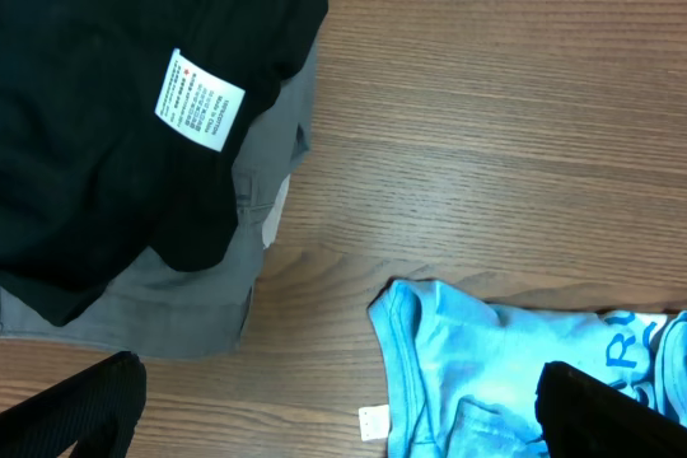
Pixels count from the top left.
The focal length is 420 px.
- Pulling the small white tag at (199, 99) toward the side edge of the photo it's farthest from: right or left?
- right
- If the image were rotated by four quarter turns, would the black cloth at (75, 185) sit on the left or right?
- left
